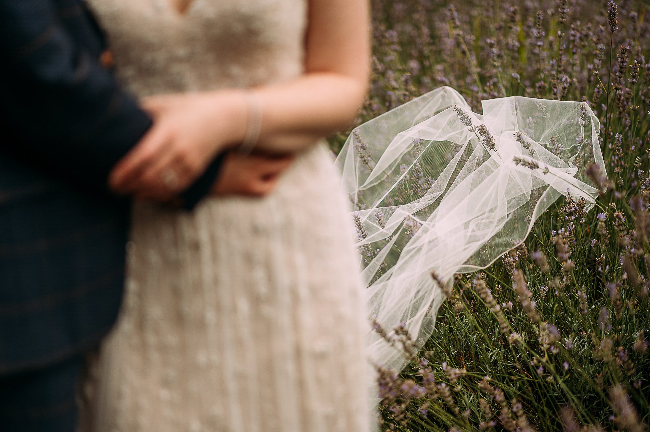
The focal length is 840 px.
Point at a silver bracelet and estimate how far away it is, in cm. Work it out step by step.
Pixel: (251, 123)
Endpoints: (247, 155), (255, 92)
Size in the image = √((255 - 247)² + (155 - 92)²) = 64 px
Physical size ≈ 6.3 cm
Depth = focal length · physical size / size in the image = 840 · 6.3 / 64 = 82.7 cm
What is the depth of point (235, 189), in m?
0.87
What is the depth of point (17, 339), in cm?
77.7
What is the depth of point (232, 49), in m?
0.88
